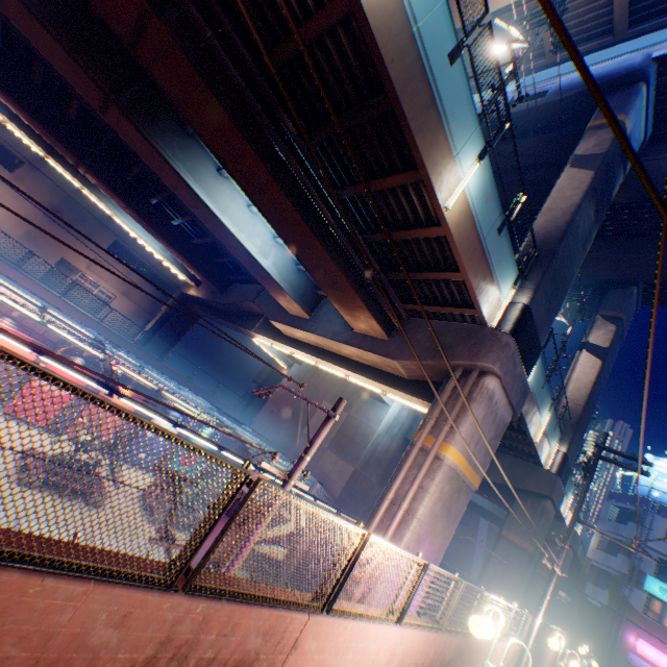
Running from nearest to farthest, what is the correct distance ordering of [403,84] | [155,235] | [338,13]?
[338,13], [403,84], [155,235]

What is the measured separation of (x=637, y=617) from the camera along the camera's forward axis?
26609mm

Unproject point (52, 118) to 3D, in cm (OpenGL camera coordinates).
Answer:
(-1507, 1155, -1789)

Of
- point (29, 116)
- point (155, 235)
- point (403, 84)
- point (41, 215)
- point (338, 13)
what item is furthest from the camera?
point (41, 215)

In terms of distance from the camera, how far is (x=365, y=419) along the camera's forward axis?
24406 millimetres

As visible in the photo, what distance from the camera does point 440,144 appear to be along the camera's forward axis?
800 centimetres

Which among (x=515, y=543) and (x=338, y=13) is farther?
(x=515, y=543)

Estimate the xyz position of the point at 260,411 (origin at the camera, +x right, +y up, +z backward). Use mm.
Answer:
(-6892, -7283, -31281)

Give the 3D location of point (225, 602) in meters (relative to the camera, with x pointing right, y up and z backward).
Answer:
(-1.14, -2.86, -3.54)

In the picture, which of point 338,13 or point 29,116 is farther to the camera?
point 29,116

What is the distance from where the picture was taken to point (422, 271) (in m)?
11.2

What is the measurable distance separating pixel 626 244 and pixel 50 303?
122 ft

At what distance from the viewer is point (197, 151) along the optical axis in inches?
498

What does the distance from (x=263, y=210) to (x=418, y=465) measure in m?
9.59

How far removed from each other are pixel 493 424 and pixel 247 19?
1243 centimetres

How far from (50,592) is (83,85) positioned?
1475 centimetres

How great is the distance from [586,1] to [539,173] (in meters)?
7.89

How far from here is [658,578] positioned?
2714 centimetres

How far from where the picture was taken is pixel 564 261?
1331 cm

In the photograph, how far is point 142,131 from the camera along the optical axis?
37.5 ft

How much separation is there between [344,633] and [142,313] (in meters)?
44.3

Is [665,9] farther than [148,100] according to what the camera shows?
Yes

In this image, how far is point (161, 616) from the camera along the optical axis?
10.0 feet
